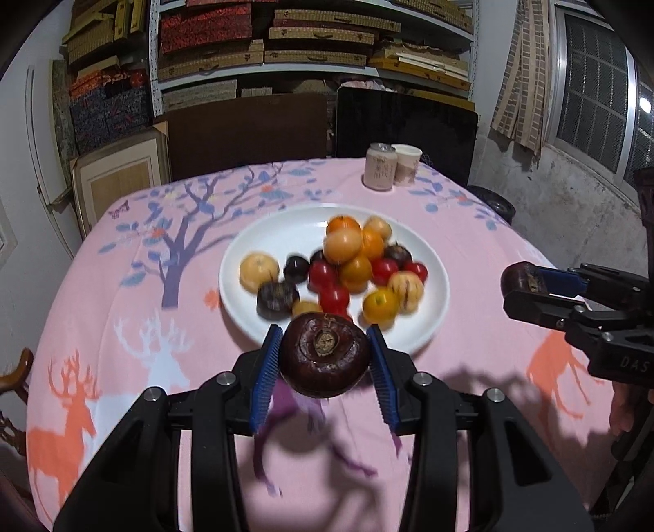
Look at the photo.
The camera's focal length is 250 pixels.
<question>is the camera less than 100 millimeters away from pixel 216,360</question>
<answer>No.</answer>
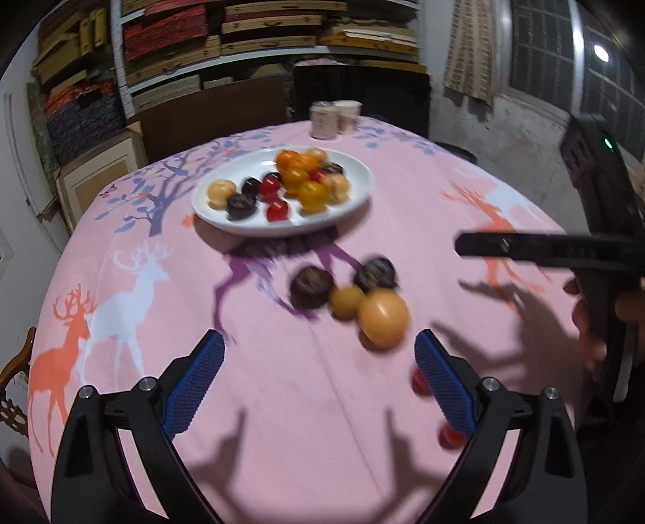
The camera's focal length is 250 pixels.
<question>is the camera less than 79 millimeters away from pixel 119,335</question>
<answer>No.</answer>
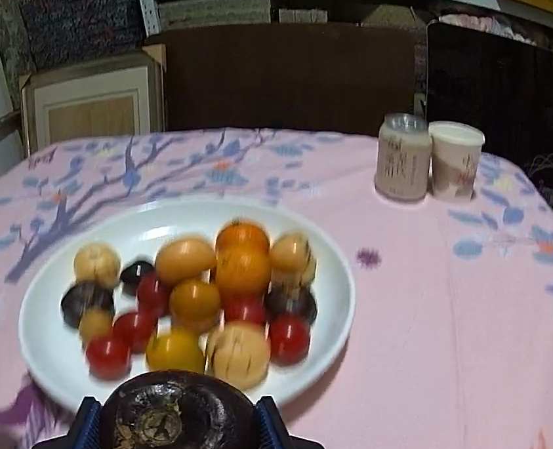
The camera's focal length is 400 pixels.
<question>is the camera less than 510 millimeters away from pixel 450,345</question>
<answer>Yes.</answer>
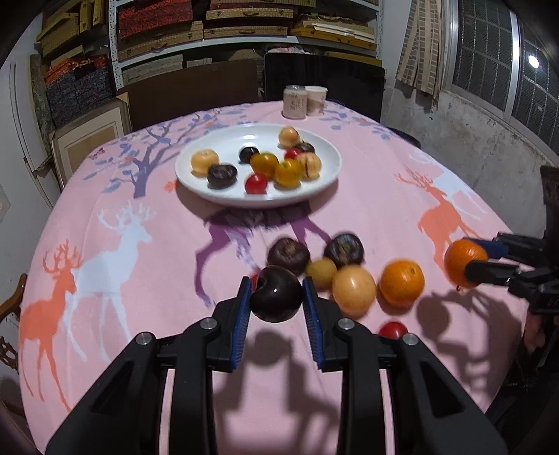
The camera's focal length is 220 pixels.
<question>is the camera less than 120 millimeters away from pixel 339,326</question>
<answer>Yes.</answer>
